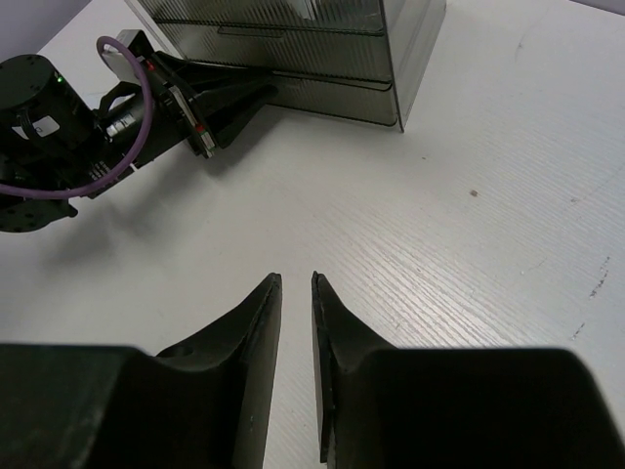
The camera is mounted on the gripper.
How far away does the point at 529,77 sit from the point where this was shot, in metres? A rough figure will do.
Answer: 0.34
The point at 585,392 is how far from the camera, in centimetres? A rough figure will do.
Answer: 3
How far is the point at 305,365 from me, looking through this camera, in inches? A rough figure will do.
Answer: 12
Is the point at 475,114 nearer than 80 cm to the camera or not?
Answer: yes
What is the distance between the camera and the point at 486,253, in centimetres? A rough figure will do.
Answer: 30
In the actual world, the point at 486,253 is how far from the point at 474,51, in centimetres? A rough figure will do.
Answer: 21
